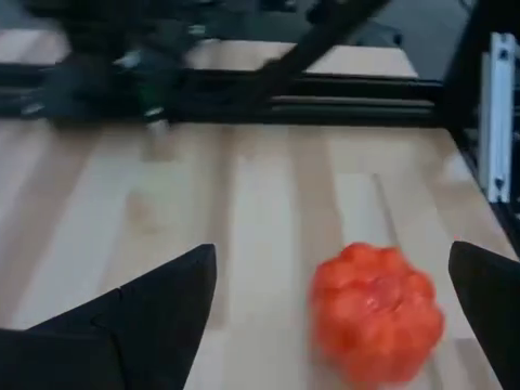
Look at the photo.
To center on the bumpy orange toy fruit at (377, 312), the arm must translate right.
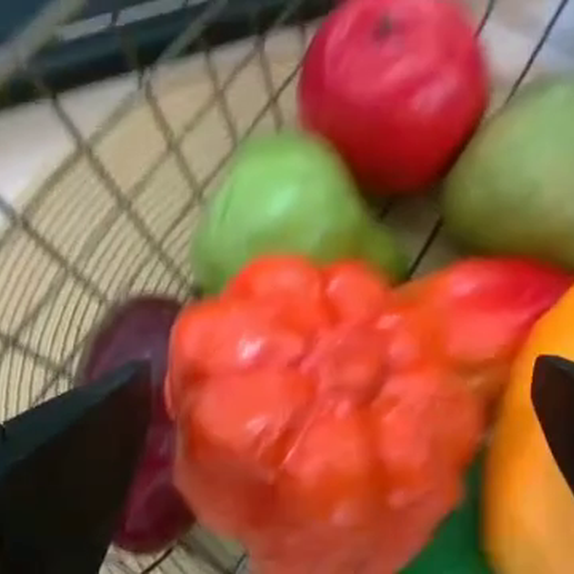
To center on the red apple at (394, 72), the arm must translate right.
